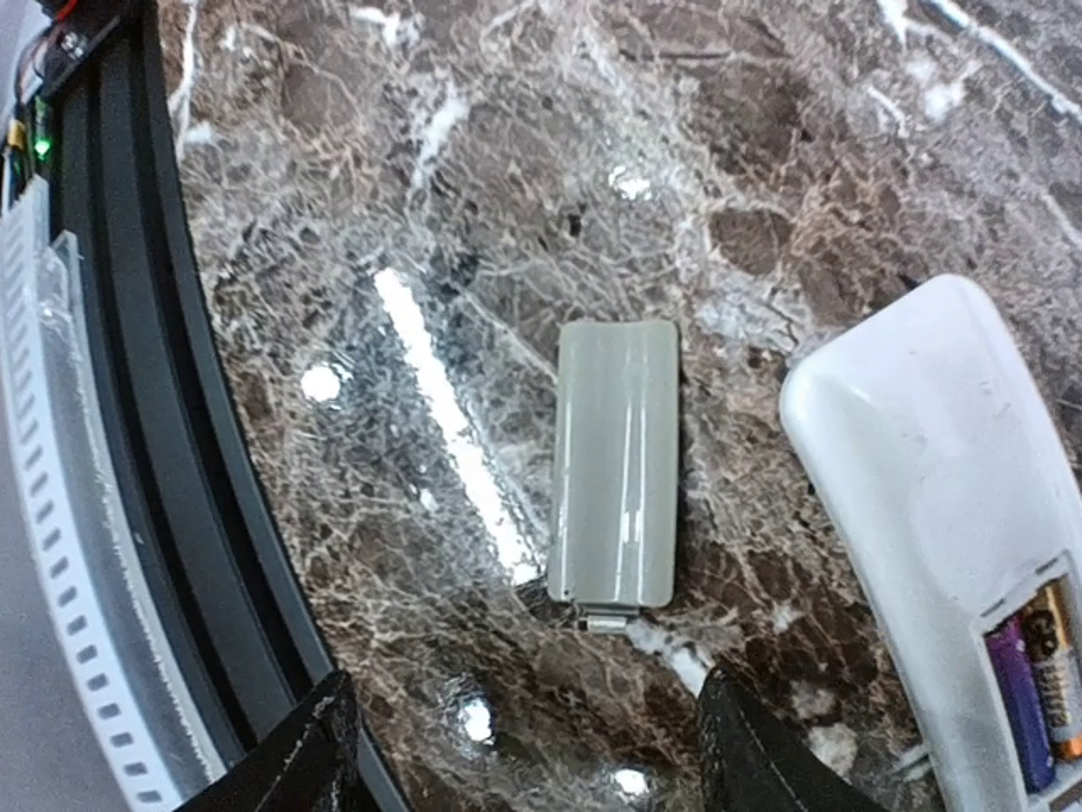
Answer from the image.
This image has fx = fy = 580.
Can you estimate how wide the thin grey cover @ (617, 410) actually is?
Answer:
0.023 meters.
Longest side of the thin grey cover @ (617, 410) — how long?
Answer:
0.055 meters.
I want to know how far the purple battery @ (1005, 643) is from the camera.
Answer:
0.072 meters.
